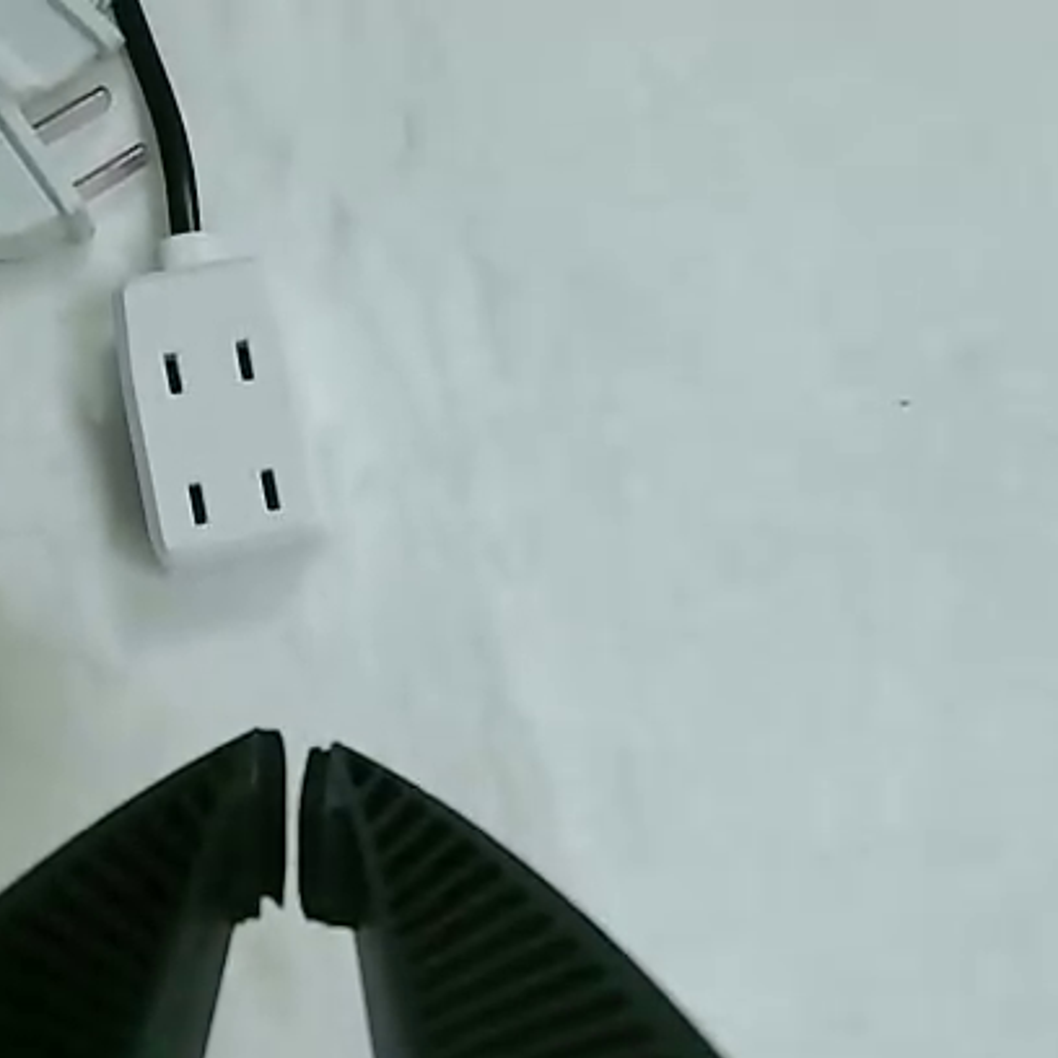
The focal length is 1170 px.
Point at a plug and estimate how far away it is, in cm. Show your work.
Pixel: (200, 361)
Opposite edges: (179, 237), (238, 553)
Apparent span = sqrt((238 - 179)**2 + (553 - 237)**2) = 321 px
Physical span ~ 5.7 cm
Distance from the camera = focal length * physical span / apparent span = 1170 * 5.7 / 321 = 20.8 cm
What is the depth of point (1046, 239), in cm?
21.6
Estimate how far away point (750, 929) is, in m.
0.209
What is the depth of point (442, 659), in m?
0.210
